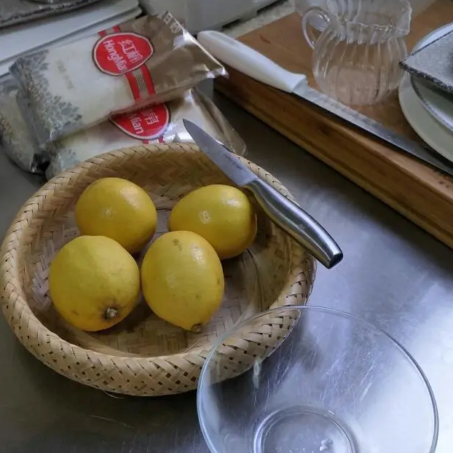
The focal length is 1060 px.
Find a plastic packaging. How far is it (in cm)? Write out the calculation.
Location: (111, 75)
Edges: (29, 100), (202, 47)
Span in pixels = √((202 − 29)² + (100 − 47)²) = 181 px
Actual span ≈ 16.8 cm
Distance from the camera = focal length × actual span / span in pixels = 1060 × 16.8 / 181 = 98.4 cm
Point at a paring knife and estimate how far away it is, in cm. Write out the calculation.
Location: (270, 199)
Edges: (184, 122), (339, 261)
Span in pixels = √((339 − 184)² + (261 − 122)²) = 208 px
Actual span ≈ 16.2 cm
Distance from the camera = focal length × actual span / span in pixels = 1060 × 16.2 / 208 = 82.6 cm
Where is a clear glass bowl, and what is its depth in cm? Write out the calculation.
Location: (320, 415)
Edges: (199, 387), (435, 443)
Span in pixels = √((435 − 199)² + (443 − 387)²) = 243 px
Actual span ≈ 17.8 cm
Distance from the camera = focal length × actual span / span in pixels = 1060 × 17.8 / 243 = 77.6 cm
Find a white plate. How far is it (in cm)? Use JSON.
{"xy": [5, 41], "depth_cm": 111.2}
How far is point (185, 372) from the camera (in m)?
0.741
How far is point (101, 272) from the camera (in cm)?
77.6
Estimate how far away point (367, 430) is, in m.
0.780
